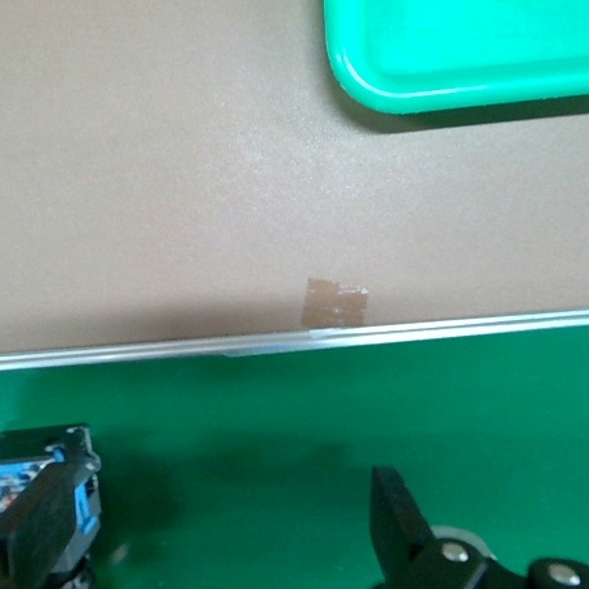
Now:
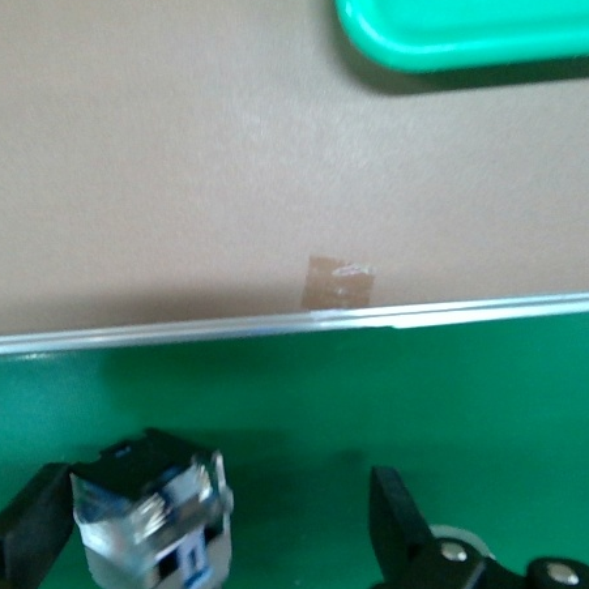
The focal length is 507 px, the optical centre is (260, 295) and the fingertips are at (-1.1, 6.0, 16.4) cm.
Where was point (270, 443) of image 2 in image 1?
[271, 447]
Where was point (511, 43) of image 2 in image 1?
[485, 89]
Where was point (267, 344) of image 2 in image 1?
[269, 359]
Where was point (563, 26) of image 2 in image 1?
[532, 73]
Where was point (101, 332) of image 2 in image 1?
[116, 349]
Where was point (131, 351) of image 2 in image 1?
[144, 366]
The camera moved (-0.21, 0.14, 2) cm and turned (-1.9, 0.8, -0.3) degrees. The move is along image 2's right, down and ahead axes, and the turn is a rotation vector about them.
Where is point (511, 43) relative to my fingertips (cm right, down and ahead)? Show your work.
Same point in image 1: (485, 89)
Lens distortion: small
Corrected for the turn = (485, 89) rotated by (1.9, -0.8, 0.3) degrees = (481, 72)
Disparity in x = 481 - 511 = -30 px
Pixels from centre = 481 - 260 = 221 px
Depth = (focal length × move right - pixels from centre × move ahead) / disparity = (507 × (-0.21) - 221 × 2) / (-30) = (-106.47 - 442) / (-30) = -548.47 / (-30) = 18.3 cm
Right of the camera ≈ 9.2 cm
Down from the camera ≈ -9.2 cm
From the fingertips = (right, down, depth) - fingertips = (9.2, -9.2, 18.3) - (-1.1, 6.0, 16.4) = (10.3, -15.2, 1.9) cm
Between the fingers? no
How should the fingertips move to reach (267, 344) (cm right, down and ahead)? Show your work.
Same point in image 1: (269, 359)
Lens distortion: small
Corrected for the turn = (269, 359) rotated by (1.9, -0.8, 0.3) degrees = (262, 342)
Disparity in x = 262 - 267 = -5 px, too small to triangulate
Depth ≈ 15.1 cm
Right of the camera = (x - centre x) × depth / focal length = (267 - 260) × 15.1 / 507 = 0.2 cm
Down from the camera = (y - centre y) × depth / focal length = (344 - 295) × 15.1 / 507 = 1.5 cm
From the fingertips = (right, down, depth) - fingertips = (0.2, 1.5, 15.1) - (-1.1, 6.0, 16.4) = (1.3, -4.5, -1.3) cm
Between the fingers? no
